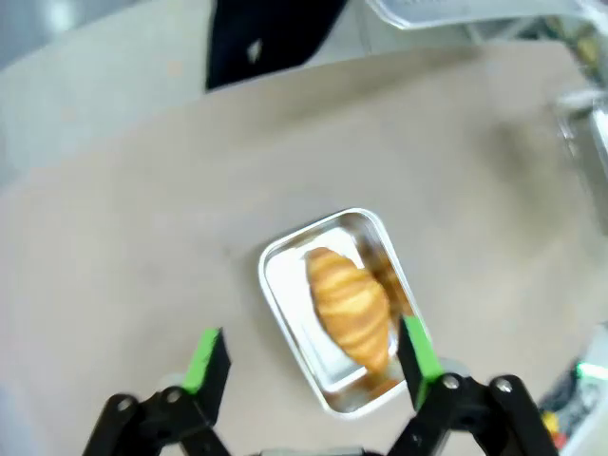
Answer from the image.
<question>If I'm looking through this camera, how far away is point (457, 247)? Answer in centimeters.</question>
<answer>41.8 centimeters</answer>
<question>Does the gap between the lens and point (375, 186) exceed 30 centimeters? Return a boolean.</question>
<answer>True</answer>
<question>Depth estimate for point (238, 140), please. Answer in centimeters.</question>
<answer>36.4 centimeters</answer>
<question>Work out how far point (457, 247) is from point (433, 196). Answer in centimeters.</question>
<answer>7.4 centimeters</answer>
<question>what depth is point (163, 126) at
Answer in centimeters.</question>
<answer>34.5 centimeters</answer>
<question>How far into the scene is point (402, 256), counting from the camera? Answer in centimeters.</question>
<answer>39.6 centimeters</answer>
